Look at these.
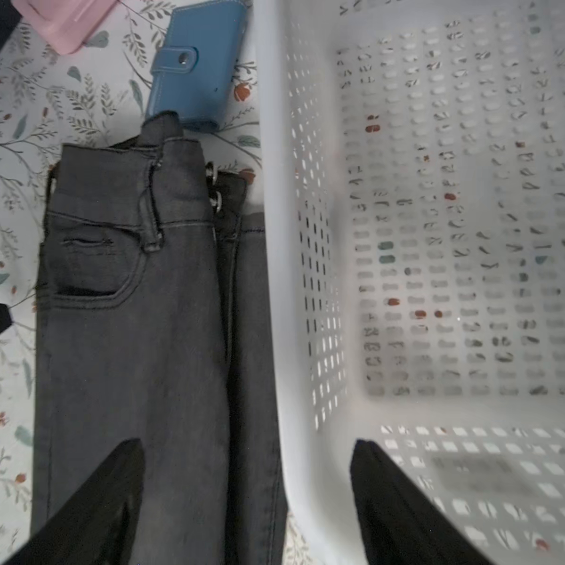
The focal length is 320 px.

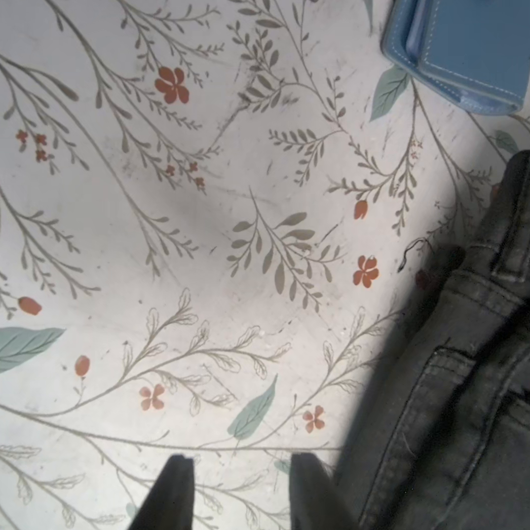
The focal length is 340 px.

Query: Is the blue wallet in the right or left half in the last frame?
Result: right
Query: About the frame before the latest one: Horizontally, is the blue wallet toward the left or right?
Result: left
